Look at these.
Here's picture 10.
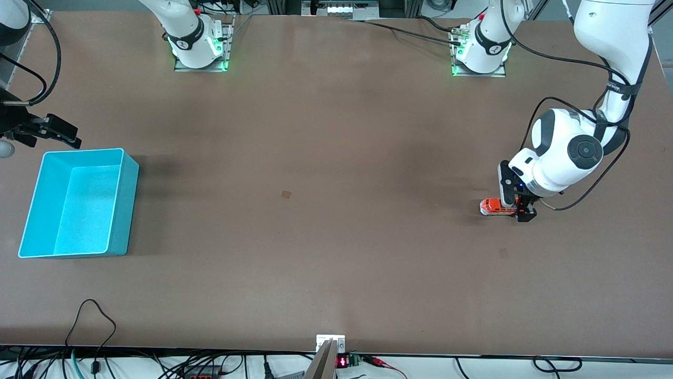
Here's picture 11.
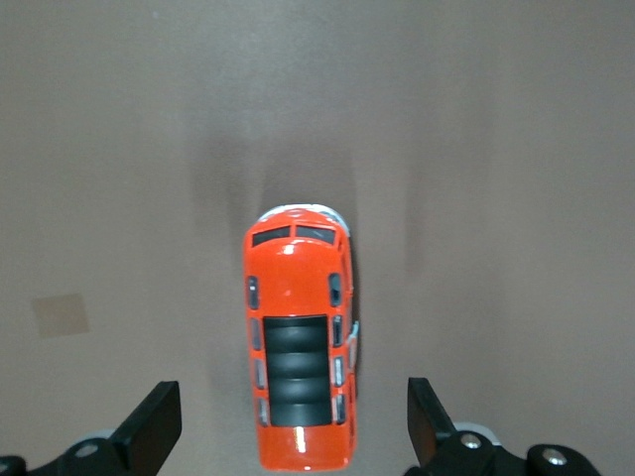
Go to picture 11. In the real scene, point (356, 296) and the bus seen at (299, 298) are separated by 5 centimetres, point to point.
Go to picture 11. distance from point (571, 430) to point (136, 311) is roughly 25 centimetres
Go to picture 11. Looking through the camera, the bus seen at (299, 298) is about 16 centimetres away.
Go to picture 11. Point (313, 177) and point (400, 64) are 7 centimetres apart.
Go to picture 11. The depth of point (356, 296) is 20 centimetres.
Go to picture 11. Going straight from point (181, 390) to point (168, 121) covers 14 centimetres.
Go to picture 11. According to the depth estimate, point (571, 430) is 21 centimetres from the camera.
